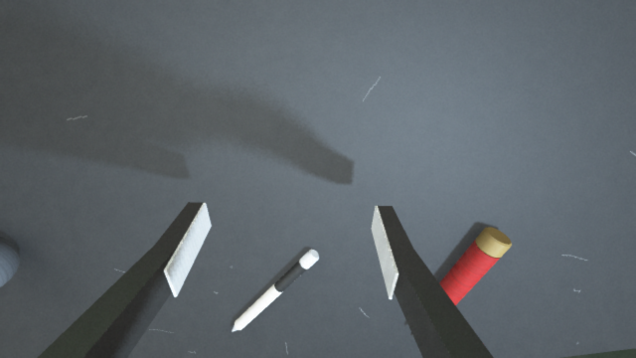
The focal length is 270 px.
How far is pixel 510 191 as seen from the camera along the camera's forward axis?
16.1 cm

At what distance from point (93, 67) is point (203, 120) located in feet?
0.174

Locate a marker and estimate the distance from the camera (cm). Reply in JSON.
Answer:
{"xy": [475, 263], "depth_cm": 17.3}

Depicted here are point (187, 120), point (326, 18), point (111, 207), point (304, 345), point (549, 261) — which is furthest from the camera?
point (304, 345)

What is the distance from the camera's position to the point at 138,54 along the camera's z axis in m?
0.124

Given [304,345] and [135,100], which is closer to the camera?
[135,100]

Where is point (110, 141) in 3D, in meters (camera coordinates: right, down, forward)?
(-0.113, -0.020, 0.147)

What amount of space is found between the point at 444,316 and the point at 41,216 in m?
0.238

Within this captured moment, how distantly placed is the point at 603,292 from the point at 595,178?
0.120 meters

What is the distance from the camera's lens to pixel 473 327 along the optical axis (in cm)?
23.5

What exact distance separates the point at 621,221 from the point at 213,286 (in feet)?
0.934

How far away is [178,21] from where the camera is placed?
0.385ft

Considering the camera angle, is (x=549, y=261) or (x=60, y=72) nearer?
(x=60, y=72)

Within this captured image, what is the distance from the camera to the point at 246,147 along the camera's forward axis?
0.148 m

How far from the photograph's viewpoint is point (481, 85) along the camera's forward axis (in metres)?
0.130

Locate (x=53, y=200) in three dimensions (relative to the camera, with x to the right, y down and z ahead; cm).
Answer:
(-16.6, 1.3, 16.9)

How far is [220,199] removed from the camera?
0.167 metres

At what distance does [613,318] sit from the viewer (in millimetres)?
226

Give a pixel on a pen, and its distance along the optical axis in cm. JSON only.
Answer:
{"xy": [277, 288], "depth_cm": 19.8}
